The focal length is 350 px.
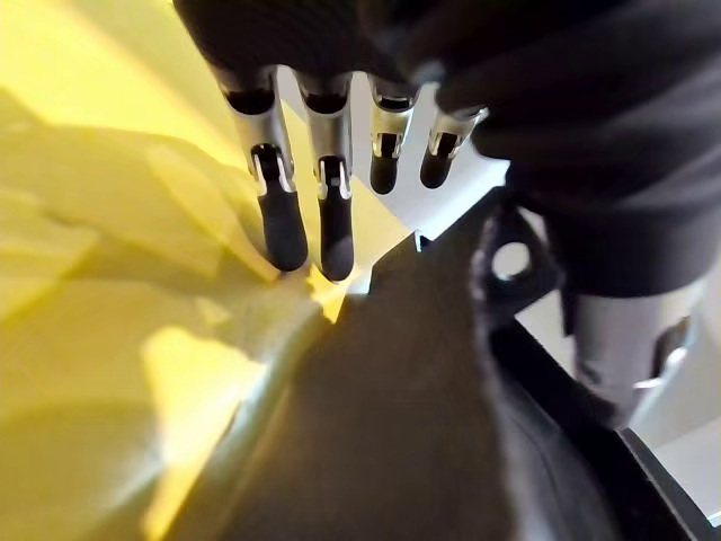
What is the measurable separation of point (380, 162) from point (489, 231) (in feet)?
0.279

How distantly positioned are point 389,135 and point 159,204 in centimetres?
8.3

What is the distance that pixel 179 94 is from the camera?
139 millimetres

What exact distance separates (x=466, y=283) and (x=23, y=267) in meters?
0.103

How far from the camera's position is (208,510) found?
11.8 cm

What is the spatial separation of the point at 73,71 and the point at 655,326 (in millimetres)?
175

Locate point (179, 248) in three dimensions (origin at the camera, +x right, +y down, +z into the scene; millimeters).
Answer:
(-53, -12, 98)

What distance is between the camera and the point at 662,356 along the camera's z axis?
0.069 metres

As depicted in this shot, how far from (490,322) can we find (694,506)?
68mm

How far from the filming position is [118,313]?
76 mm

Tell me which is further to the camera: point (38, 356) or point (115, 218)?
point (115, 218)

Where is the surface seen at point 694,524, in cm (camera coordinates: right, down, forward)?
(7.5, 5.4, 7.9)

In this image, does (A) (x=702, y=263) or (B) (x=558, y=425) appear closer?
(A) (x=702, y=263)

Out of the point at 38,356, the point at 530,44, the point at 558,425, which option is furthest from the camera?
the point at 558,425

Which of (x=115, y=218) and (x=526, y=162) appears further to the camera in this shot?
(x=115, y=218)

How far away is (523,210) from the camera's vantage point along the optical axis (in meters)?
0.071

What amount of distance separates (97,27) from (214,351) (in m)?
0.137

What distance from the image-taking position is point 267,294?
11.7 cm

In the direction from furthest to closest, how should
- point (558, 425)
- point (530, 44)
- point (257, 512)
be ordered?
point (257, 512) → point (558, 425) → point (530, 44)

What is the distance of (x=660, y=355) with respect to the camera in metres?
0.068

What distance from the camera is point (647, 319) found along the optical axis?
0.199 feet

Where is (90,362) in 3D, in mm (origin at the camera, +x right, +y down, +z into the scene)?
(-52, 13, 65)

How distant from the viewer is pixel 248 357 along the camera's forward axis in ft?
0.330
